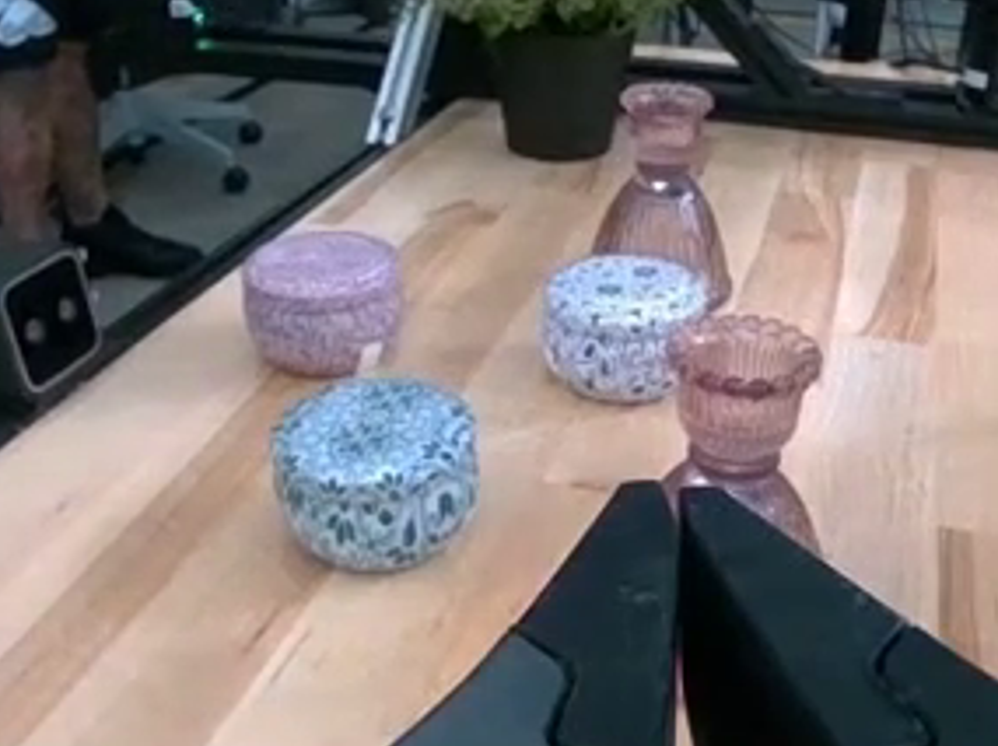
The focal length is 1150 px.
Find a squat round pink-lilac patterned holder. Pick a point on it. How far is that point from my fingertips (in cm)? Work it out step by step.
Where the fingertips would meet: at (699, 556), depth ≈ 10.9 cm
Squat round pink-lilac patterned holder: at (323, 285), depth ≈ 43.2 cm
Ahead = object depth − fingertip depth = 43.2 − 10.9 = 32.3 cm
Right of the fingertips ≈ -11.0 cm
Down from the fingertips ≈ -4.7 cm
Distance = √(ahead² + right² + down²) = √(32.3² + (-11.0)² + (-4.7)²) = 34.4 cm
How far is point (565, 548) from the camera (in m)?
0.364
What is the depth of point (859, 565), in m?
0.357
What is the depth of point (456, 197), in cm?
63.2
